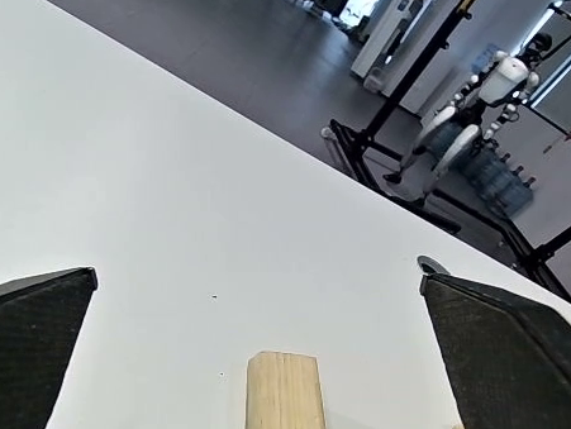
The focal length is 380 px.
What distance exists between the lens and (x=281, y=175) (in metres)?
0.414

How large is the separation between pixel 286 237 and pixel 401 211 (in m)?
0.248

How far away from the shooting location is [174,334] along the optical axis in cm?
19.7

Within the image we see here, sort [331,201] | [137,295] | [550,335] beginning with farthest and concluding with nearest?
[331,201]
[137,295]
[550,335]

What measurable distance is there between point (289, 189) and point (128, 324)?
0.241m

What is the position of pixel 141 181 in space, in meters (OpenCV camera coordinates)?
(-0.106, -0.024, 0.282)

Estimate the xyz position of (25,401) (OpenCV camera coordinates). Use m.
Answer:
(-0.048, 0.035, 0.067)

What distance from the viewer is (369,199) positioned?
0.493 metres

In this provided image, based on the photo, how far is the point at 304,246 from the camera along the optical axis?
33.4 cm

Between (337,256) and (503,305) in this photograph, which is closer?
(503,305)

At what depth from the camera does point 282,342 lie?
0.770ft

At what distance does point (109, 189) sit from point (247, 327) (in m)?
0.132

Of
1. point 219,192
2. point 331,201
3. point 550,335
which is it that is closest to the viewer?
point 550,335

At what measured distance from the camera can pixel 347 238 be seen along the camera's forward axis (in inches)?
15.23

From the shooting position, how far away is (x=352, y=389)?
0.777 ft

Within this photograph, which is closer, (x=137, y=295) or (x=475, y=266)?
(x=137, y=295)

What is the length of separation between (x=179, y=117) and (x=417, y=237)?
31.2 centimetres

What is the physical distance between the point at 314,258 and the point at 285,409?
16.2 centimetres

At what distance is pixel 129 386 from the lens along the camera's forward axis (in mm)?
166

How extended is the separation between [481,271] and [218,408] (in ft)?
1.447

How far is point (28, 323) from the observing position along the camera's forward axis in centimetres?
6.9

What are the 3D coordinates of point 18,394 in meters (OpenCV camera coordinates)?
(-0.048, 0.032, 0.065)

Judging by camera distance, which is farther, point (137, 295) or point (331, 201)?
point (331, 201)
